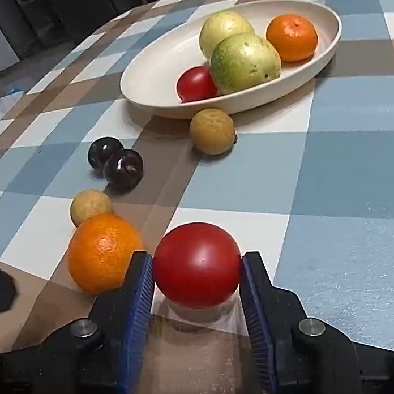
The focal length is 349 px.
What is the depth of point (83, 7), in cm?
210.7
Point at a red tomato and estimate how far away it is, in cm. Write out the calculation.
Location: (198, 264)
Edge pixels: (197, 222), (197, 308)
Size in pixels = 308 - 222 = 86 px
Actual size ~ 3.0 cm
Distance from the camera = focal length * actual size / size in pixels = 349 * 3.0 / 86 = 12.2 cm
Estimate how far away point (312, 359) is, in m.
0.07
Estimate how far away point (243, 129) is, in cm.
22.9
